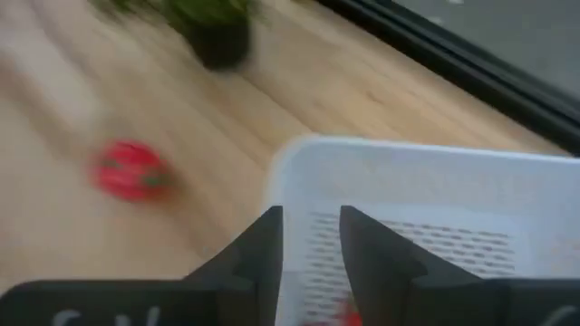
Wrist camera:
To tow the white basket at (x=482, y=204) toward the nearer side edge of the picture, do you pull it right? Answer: Yes
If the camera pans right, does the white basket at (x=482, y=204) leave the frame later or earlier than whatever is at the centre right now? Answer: Later
